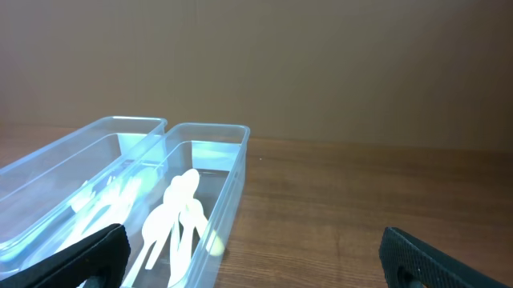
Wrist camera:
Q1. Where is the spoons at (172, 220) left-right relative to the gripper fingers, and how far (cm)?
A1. 11.4 cm to the left

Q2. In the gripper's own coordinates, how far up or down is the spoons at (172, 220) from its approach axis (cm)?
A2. 17.5 cm down

